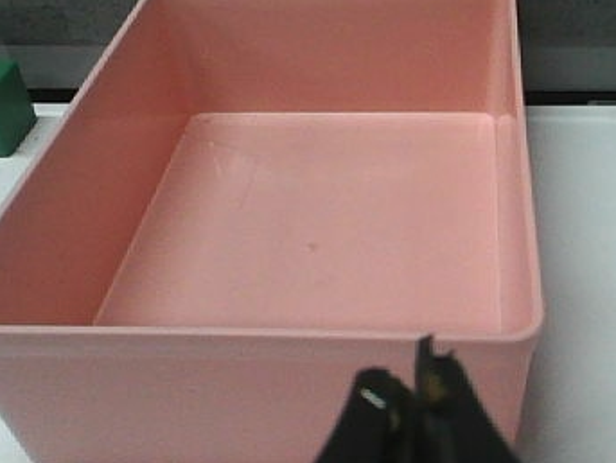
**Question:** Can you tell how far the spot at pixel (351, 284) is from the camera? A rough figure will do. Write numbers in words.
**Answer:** forty-nine centimetres

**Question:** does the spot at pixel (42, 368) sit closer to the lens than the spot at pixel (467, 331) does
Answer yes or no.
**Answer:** yes

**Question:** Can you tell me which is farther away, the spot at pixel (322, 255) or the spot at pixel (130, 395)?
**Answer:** the spot at pixel (322, 255)

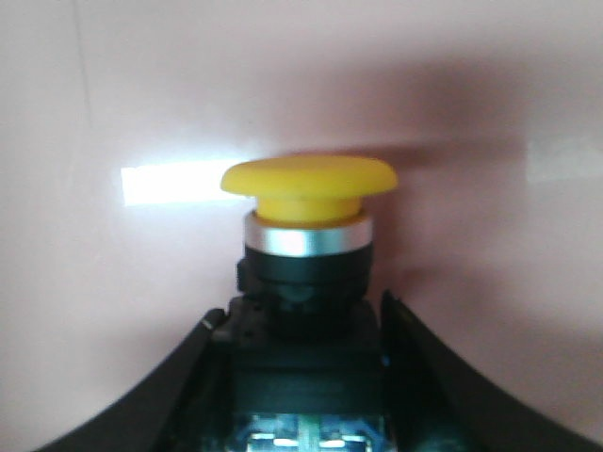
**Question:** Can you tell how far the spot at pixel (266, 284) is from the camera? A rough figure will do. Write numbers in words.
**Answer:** ten centimetres

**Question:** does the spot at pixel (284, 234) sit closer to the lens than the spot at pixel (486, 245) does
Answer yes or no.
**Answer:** yes

